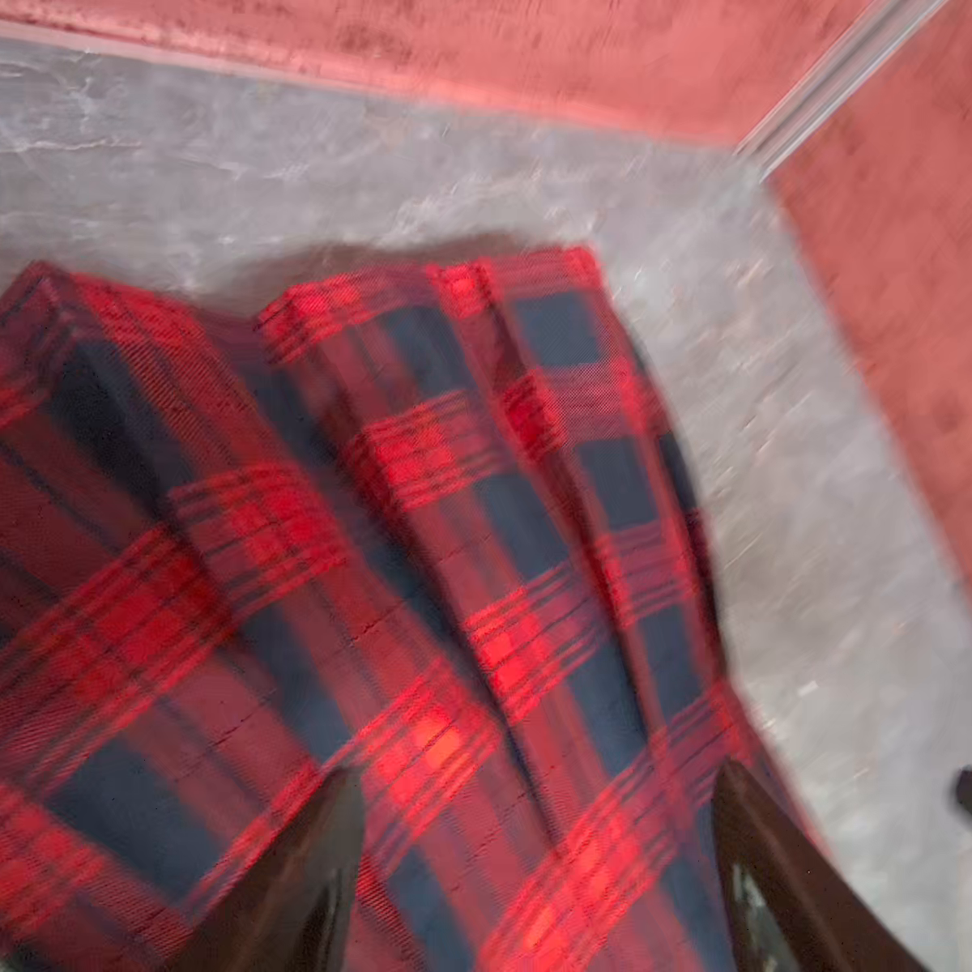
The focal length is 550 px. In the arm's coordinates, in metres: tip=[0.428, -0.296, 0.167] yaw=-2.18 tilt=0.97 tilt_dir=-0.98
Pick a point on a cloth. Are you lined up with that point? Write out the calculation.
Cloth: pixel (194, 555)
Where the gripper would land, going straight down: (393, 772)
Offset right in the picture ~ -0.064 m
Offset up in the picture ~ 0.055 m
Picture right, in the arm's axes = (cos(yaw), sin(yaw)) = (cos(-2.18), sin(-2.18)) = (-0.572, -0.820)
Picture up, in the arm's axes = (-sin(yaw), cos(yaw)) = (0.820, -0.572)
Move = offset right * picture right + offset up * picture up = -0.064 * (-0.572, -0.820) + 0.055 * (0.820, -0.572) = (0.082, 0.021) m
New position = tip + move = (0.428, -0.296) + (0.082, 0.021) = (0.510, -0.275) m
Distance to move = sqrt(0.082**2 + 0.021**2) = 0.085 m
Lined up (within 0.02 m)? 0.085 >= 0.02, so no
